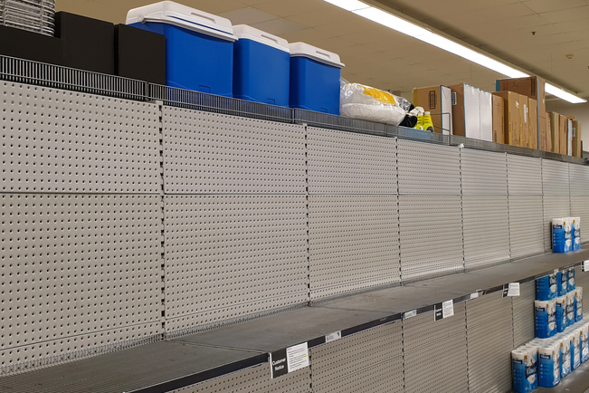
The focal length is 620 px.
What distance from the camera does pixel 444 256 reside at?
395cm

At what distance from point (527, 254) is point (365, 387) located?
273cm

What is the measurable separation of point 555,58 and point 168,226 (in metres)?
9.72

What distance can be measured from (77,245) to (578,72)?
38.0 feet

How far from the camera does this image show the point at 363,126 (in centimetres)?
326

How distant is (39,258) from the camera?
1786 millimetres

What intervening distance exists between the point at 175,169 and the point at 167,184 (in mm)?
64

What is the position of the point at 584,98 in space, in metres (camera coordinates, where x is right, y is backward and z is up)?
(6.77, -14.34, 2.29)

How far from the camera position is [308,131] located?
288 cm

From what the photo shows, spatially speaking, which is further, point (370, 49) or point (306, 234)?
point (370, 49)

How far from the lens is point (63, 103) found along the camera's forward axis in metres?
1.89

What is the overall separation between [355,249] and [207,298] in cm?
105

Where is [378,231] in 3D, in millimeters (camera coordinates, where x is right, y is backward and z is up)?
(455, -3324, -188)

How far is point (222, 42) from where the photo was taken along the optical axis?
242cm

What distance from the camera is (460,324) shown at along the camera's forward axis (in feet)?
12.8

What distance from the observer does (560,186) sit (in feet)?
19.8

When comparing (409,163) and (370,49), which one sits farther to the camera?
(370,49)

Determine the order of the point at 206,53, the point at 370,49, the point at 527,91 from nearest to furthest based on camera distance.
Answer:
the point at 206,53 → the point at 527,91 → the point at 370,49

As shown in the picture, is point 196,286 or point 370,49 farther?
point 370,49

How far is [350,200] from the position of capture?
312cm

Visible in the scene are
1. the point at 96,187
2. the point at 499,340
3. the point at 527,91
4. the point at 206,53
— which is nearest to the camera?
the point at 96,187

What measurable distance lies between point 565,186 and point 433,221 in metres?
2.95

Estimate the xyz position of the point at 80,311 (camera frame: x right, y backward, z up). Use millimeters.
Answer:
(-653, -1890, -353)
